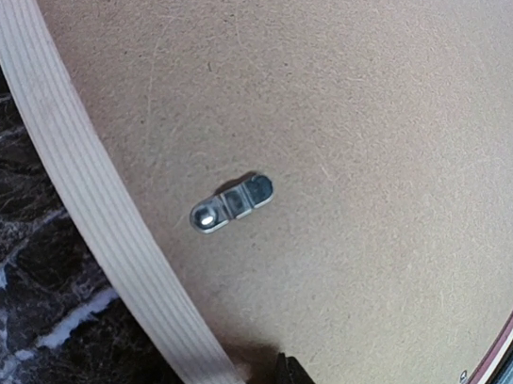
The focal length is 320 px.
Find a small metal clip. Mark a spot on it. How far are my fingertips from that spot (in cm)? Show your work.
Where the fingertips would meet: at (226, 372), depth ≈ 9.2 cm
Small metal clip: at (234, 202), depth ≈ 9.4 cm
Ahead = object depth - fingertip depth = 9.4 - 9.2 = 0.2 cm
Right of the fingertips ≈ 0.2 cm
Down from the fingertips ≈ -5.4 cm
Distance = √(ahead² + right² + down²) = √(0.2² + 0.2² + (-5.4)²) = 5.4 cm
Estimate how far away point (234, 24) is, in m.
0.094
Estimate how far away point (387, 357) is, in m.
0.114
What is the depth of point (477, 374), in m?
0.144
